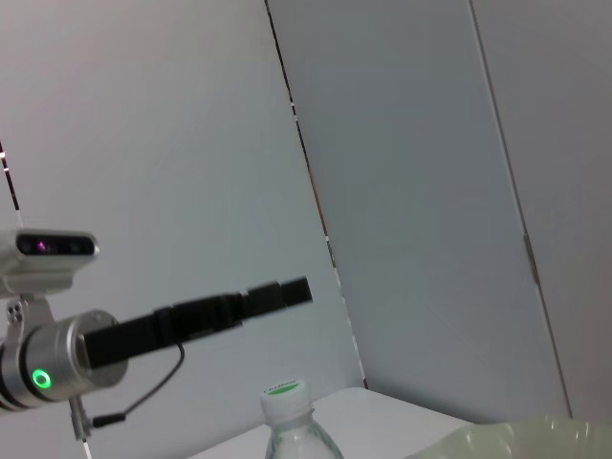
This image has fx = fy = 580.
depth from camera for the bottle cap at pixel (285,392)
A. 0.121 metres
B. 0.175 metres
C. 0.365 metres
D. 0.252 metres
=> C
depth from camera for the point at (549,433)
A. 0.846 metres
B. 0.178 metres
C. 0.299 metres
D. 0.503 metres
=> D
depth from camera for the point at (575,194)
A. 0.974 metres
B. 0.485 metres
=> B
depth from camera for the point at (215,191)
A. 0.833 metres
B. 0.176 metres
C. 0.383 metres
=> A
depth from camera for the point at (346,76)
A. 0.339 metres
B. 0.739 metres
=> B
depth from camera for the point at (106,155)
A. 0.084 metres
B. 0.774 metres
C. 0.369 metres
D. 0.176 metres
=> B
